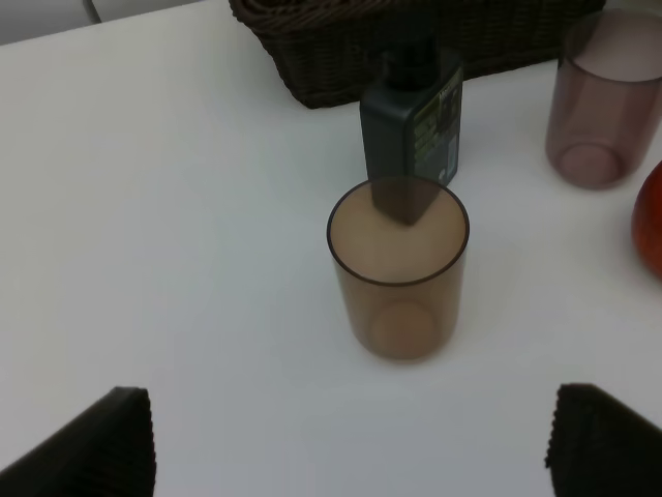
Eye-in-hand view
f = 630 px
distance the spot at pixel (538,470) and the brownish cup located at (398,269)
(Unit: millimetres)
133
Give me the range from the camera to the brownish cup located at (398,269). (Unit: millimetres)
383
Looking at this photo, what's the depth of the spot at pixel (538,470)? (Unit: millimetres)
331
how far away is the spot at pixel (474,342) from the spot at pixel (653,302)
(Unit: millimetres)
109
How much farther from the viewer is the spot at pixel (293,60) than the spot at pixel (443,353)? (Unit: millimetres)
95
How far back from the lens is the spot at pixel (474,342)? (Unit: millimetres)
380
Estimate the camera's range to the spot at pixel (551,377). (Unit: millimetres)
360
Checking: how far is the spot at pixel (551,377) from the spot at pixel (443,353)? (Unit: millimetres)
62
